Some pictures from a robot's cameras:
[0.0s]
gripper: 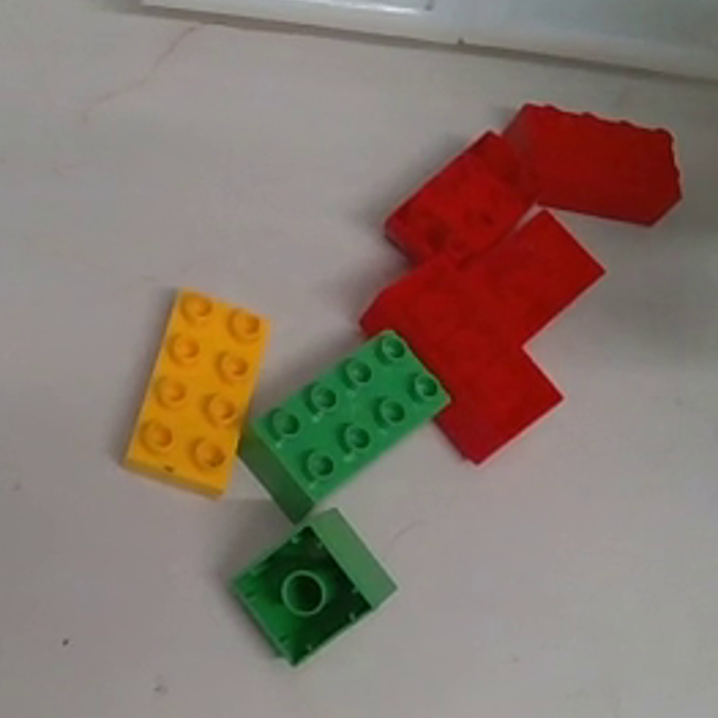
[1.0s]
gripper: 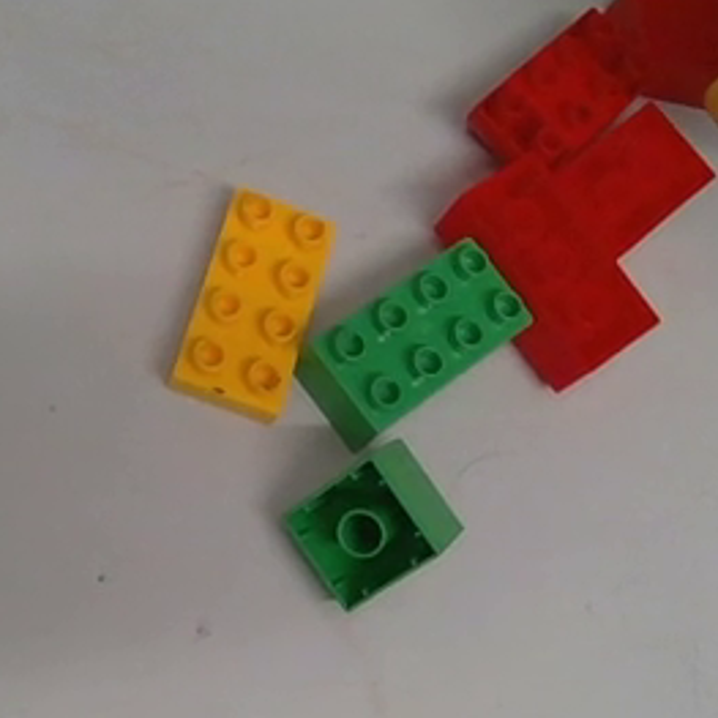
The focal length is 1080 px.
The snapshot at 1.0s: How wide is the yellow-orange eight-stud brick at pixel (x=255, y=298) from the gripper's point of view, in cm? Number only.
3.1

